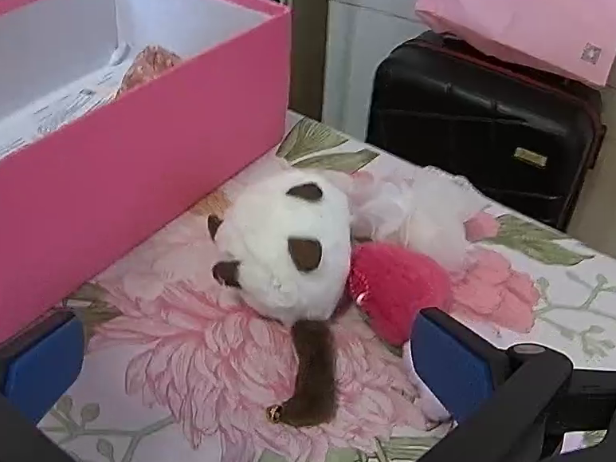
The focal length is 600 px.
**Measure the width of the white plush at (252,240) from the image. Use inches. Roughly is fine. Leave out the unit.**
3

